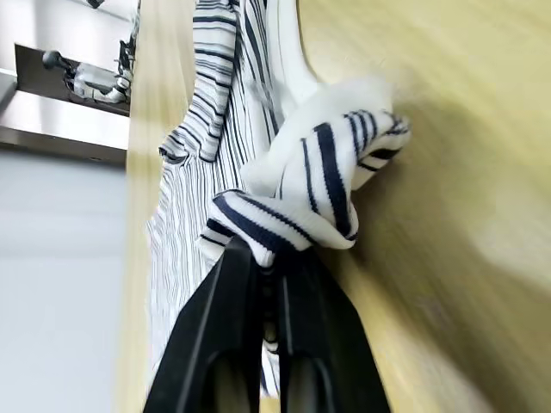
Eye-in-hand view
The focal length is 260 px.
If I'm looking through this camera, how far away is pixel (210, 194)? Around 0.207 m
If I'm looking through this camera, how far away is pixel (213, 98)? Around 0.196 m
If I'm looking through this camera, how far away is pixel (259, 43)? Around 0.141 m
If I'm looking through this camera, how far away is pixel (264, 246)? Around 0.067 m
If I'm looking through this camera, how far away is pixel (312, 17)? Around 0.118 m
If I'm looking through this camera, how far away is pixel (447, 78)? Around 0.074 m
